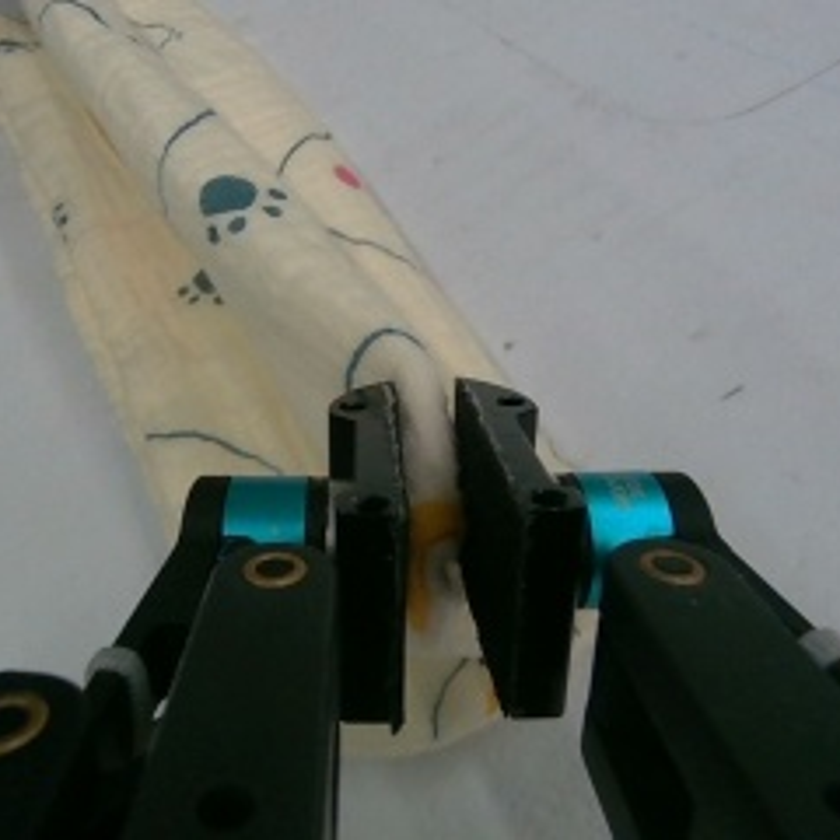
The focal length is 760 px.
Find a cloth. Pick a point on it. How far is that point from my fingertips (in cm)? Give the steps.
Where the fingertips would meet: pixel (405, 463), depth: about 11.2 cm
Cloth: pixel (257, 302), depth: about 13.4 cm
Forward = object depth - fingertip depth = 13.4 - 11.2 = 2.2 cm
Right of the fingertips: about -2.4 cm
Down from the fingertips: about -2.7 cm
Straight-line distance = sqrt(forward^2 + right^2 + down^2) = sqrt(2.2^2 + (-2.4)^2 + (-2.7)^2) = 4.2 cm
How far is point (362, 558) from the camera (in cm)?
7.3
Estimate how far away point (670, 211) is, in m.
0.17
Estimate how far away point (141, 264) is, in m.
0.19
